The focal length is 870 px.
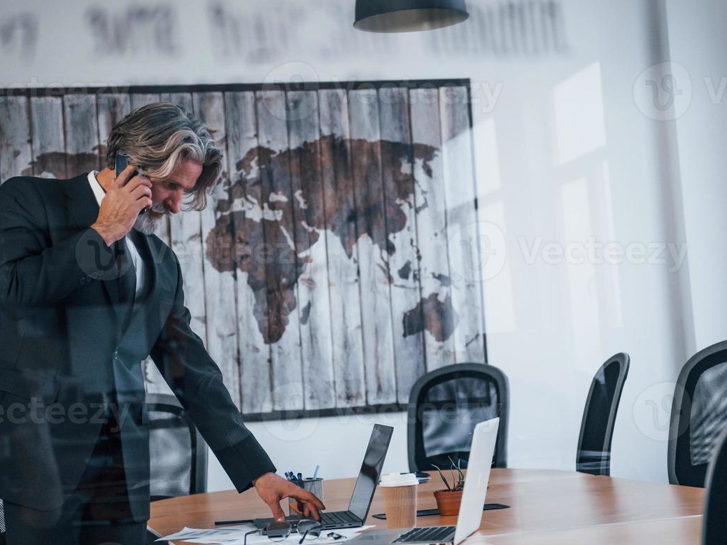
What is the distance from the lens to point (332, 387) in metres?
3.10

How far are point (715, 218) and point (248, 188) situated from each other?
1.73 meters

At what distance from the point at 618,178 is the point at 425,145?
2.65 feet

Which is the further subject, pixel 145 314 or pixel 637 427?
pixel 637 427

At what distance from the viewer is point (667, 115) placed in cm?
353

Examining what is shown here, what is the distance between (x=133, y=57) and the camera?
2.90 m

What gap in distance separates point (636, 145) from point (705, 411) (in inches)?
46.3

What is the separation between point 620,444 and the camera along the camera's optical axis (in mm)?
3416

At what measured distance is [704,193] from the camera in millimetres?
3344

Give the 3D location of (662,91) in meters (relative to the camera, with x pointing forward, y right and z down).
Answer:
(3.52, 1.20, -0.73)

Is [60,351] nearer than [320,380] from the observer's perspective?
Yes

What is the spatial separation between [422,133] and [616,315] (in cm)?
104

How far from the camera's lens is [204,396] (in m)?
2.32

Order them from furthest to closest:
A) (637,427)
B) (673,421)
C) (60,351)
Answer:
(637,427), (673,421), (60,351)

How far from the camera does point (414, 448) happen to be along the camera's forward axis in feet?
10.9

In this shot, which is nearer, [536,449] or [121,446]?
[121,446]

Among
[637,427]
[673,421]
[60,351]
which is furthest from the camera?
[637,427]

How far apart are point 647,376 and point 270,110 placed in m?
1.77

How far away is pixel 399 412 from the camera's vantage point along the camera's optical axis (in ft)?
10.7

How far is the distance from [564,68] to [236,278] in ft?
4.72

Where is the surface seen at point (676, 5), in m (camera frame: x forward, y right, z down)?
(3.32, 1.19, -1.01)

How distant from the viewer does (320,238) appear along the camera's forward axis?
314 centimetres

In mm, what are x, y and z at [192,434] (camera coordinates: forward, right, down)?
(3140, -616, 584)
